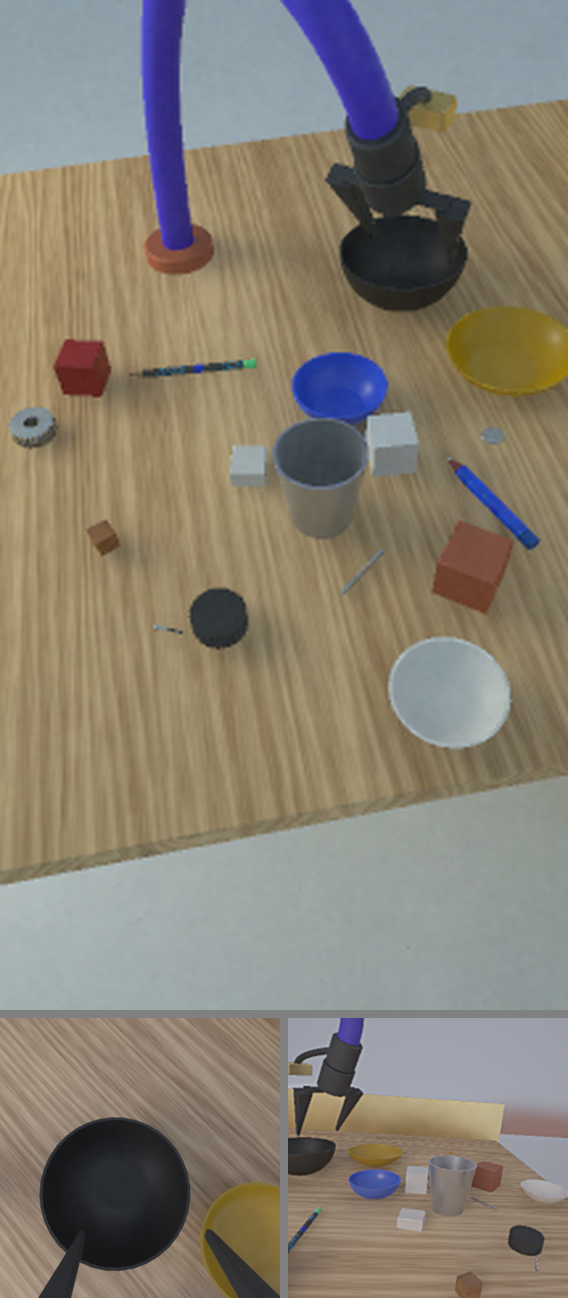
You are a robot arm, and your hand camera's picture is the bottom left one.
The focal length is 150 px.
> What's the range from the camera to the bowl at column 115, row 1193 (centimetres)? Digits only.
20.3
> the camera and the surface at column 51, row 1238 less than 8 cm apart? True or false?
False
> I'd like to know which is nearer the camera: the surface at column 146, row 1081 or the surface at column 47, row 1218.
surface at column 47, row 1218
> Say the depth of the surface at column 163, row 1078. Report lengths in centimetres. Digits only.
23.5
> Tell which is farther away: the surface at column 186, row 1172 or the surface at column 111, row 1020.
surface at column 111, row 1020
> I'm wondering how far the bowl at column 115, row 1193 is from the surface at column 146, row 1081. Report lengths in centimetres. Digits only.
17.5
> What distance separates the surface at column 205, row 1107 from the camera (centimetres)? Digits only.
23.8
